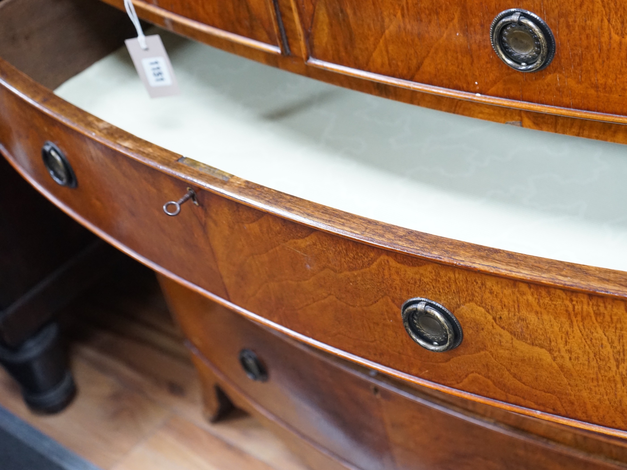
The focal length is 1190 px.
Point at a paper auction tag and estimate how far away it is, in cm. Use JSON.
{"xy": [153, 66], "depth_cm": 119.3}
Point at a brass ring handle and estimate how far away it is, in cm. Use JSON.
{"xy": [522, 40], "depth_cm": 91.0}
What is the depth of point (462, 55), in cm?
94.2
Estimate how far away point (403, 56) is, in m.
0.976
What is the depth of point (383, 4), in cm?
95.6
